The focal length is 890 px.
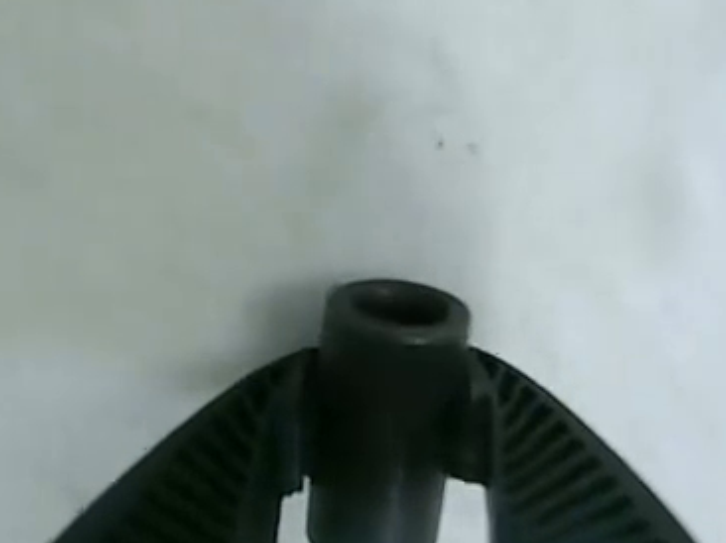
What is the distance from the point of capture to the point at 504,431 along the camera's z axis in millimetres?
110

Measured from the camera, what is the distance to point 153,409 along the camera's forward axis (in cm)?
15.2

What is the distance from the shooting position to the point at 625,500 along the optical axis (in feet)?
0.32

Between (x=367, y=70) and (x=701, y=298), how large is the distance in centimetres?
6.7

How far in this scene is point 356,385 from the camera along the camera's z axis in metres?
0.12

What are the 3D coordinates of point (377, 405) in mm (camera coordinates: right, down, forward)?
(2, 18, 121)

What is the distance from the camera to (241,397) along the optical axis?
119 mm

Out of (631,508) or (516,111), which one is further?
(516,111)

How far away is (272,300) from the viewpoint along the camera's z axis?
0.478 feet

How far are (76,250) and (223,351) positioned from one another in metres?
0.03

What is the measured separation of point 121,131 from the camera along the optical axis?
13.4 centimetres

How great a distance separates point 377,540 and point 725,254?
0.07m

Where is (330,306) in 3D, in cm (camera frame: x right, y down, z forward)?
(-0.5, 0.5, 12.5)

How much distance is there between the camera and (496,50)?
0.13 metres

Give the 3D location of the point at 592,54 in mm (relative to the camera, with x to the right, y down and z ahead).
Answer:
(34, -32, 131)

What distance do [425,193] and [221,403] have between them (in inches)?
1.81

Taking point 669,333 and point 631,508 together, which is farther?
point 669,333

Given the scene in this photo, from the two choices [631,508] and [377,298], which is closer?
[631,508]

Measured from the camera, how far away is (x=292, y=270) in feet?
0.47

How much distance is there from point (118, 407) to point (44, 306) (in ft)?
0.07
